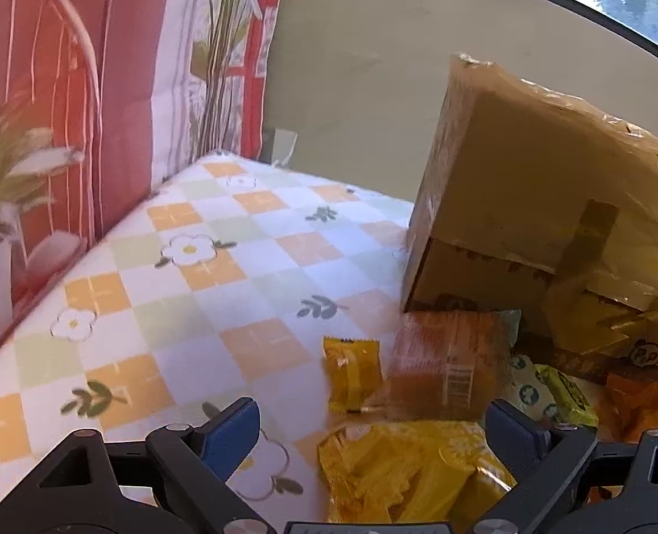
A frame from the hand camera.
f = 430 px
Q1. Camera distance of the amber wrapped packet seen at (449,369)? Report lengths in cm. Return JSON.
A1. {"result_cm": 26}

Q2. What's the range from the camera to the small yellow sachet seen at (352,372)? Report lengths in cm. Return JSON.
A2. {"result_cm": 30}

Q3. Depth estimate for the box seen at (566,216), please. Report lengths in cm. Return JSON.
A3. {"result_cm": 27}

Q4. Is the surface at (424,121) farther from the camera than the yellow packet seen at (406,474), or is it the other way around? Return JSON.
A4. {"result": "surface at (424,121)"}

Q5. How far off is the surface at (219,154) from whoever took this picture? Report lengths in cm. Return JSON.
A5. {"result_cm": 63}

